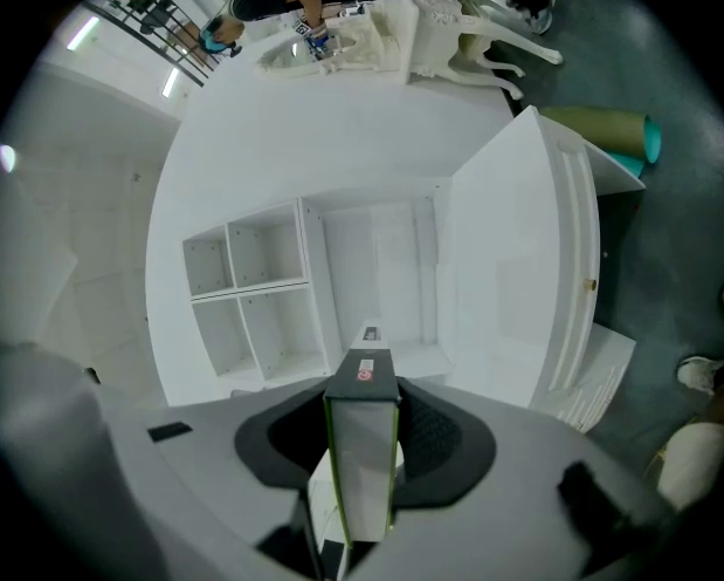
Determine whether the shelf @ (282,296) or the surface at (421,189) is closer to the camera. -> surface at (421,189)
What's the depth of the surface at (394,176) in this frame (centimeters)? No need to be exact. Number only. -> 48
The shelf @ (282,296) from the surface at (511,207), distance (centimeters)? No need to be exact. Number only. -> 95
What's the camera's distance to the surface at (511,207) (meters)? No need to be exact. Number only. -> 0.28
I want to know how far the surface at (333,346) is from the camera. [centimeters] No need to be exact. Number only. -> 76
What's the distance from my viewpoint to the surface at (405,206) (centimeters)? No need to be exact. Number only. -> 75
